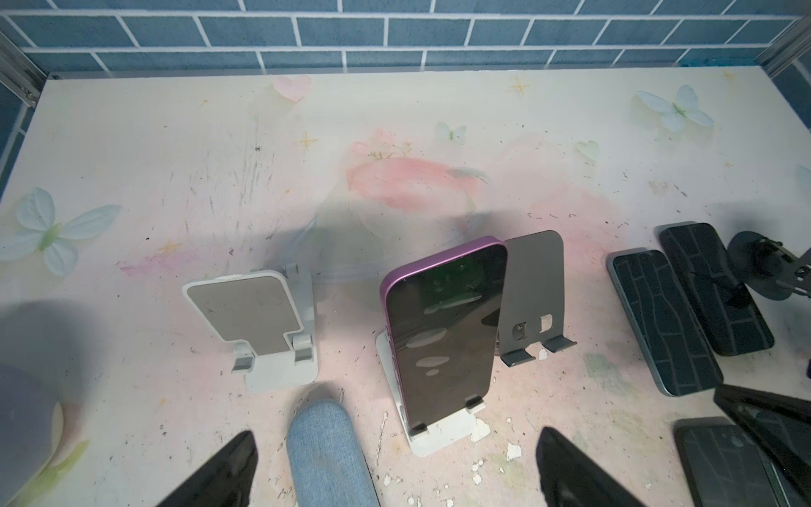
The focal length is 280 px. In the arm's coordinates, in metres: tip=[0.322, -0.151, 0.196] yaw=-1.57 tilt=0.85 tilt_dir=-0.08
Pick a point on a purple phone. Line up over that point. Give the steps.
Purple phone: at (440, 294)
Spot straight below the gripper: (373, 414)
Gap right in the image ≈ 0.028 m
Gap up in the image ≈ 0.059 m
Image right, in the arm's axes = (cos(yaw), sin(yaw)) = (cos(-1.57), sin(-1.57)) = (0.001, -1.000)
Image up, in the arm's axes = (-sin(yaw), cos(yaw)) = (1.000, 0.001)
Move = gap right × image right + gap up × image up = 0.028 × (0.001, -1.000) + 0.059 × (1.000, 0.001) = (0.059, -0.028) m
Target = tip + move = (0.322, -0.151) + (0.059, -0.028) = (0.381, -0.179) m
Length of the move = √(0.059² + (-0.028)²) = 0.065 m
Lined up already (within 0.02 m)? 0.065 ≥ 0.02, so no
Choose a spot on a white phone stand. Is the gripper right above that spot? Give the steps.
White phone stand: at (257, 309)
Spot straight below the gripper: (373, 414)
Gap right in the image ≈ -0.090 m
Gap up in the image ≈ 0.070 m
Image right, in the arm's axes = (cos(yaw), sin(yaw)) = (cos(-1.57), sin(-1.57)) = (0.001, -1.000)
Image up, in the arm's axes = (-sin(yaw), cos(yaw)) = (1.000, 0.001)
Move = gap right × image right + gap up × image up = -0.090 × (0.001, -1.000) + 0.070 × (1.000, 0.001) = (0.070, 0.090) m
Target = tip + move = (0.322, -0.151) + (0.070, 0.090) = (0.392, -0.061) m
Length of the move = √(0.070² + 0.090²) = 0.114 m
Lined up (within 0.02 m)? 0.114 ≥ 0.02, so no
